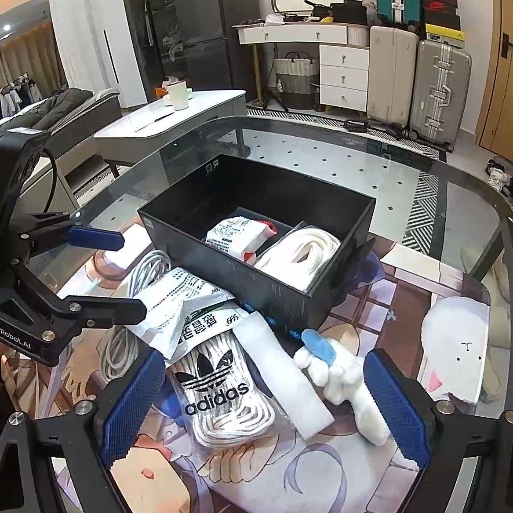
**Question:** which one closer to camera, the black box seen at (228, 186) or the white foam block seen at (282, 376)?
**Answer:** the white foam block

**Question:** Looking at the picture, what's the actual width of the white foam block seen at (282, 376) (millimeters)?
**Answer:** 23 mm

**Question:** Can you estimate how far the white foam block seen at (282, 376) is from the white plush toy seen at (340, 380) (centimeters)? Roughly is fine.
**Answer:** 4 cm

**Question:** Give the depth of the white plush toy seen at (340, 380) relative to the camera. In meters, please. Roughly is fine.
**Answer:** 0.16 m

